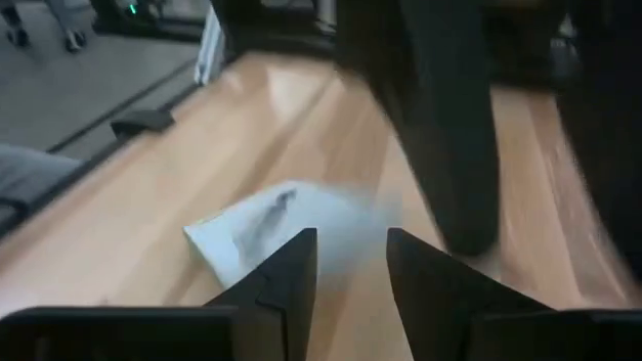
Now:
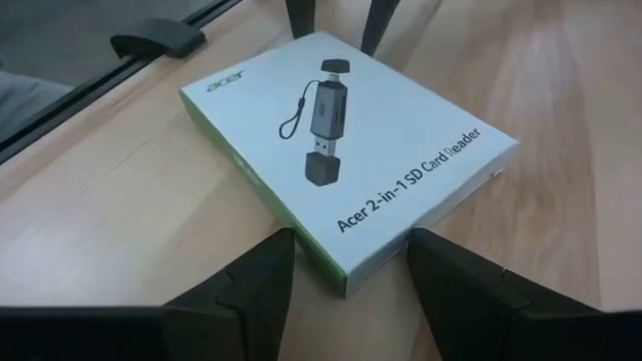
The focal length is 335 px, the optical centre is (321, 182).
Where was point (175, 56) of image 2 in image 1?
[155, 132]
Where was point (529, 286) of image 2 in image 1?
on the gripper
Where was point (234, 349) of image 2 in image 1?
on the gripper
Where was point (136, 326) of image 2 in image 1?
on the gripper
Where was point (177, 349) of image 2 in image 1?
on the gripper
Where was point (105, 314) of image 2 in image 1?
on the gripper
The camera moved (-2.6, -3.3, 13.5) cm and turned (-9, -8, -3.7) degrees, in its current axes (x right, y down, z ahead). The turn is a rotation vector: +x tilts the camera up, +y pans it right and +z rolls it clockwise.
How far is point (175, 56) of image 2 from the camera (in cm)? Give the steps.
In image 1: (155, 132)
Lens distortion: small
With the camera's turn undone = (155, 132) rotated by (9, 8, 3.7) degrees = (210, 72)
Parallax in x = 210 - 175 = 35 px
Pixels from centre = 210 - 321 = -111 px
Depth = (focal length × move right - pixels from centre × move ahead) / parallax = (335 × (-2.6) - (-111) × 13.5) / 35 = (-871 - (-1498.5)) / 35 = 627.5 / 35 = 17.9 cm
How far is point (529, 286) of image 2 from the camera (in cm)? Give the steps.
In image 1: it moves with the camera, so can't triangulate
Depth by eye ≈ 6.7 cm
